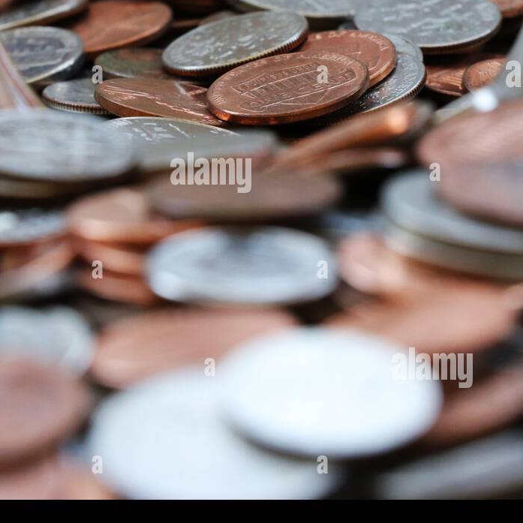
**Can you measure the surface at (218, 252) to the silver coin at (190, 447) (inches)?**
1 inch

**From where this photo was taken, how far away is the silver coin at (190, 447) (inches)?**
5 inches

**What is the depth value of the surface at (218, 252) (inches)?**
6 inches

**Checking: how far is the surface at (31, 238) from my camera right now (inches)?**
6 inches

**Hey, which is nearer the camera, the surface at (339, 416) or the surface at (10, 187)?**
The surface at (339, 416)

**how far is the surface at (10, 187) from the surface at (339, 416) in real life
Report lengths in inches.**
2 inches

